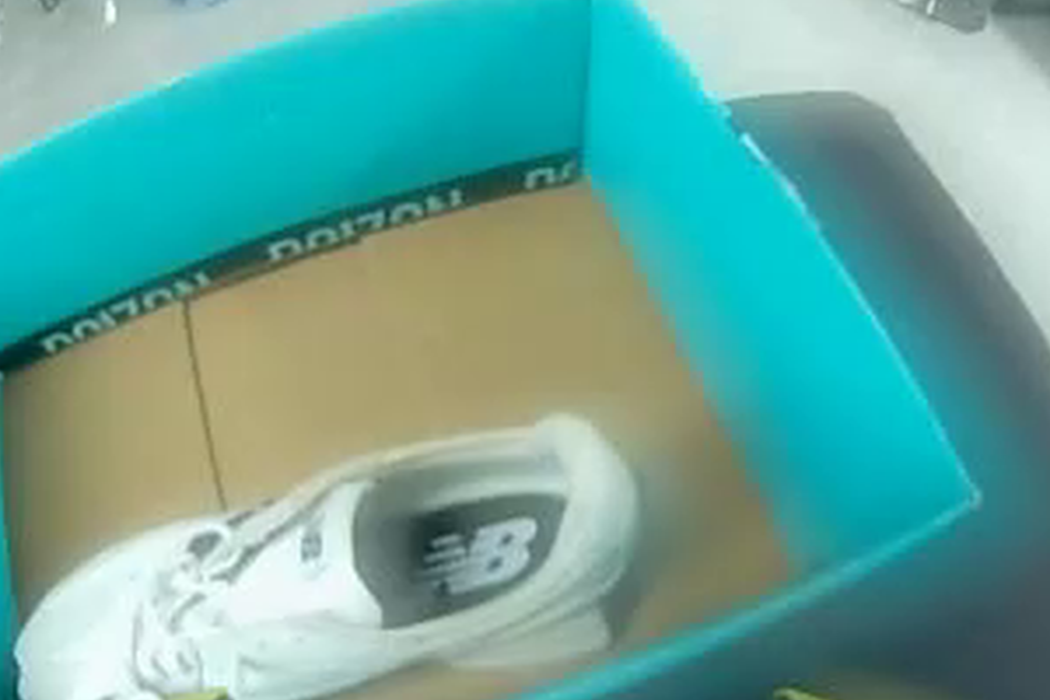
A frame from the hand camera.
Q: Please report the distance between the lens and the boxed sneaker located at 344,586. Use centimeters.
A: 22.8 cm.
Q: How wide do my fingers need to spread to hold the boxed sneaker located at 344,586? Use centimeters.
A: 7.3 cm.
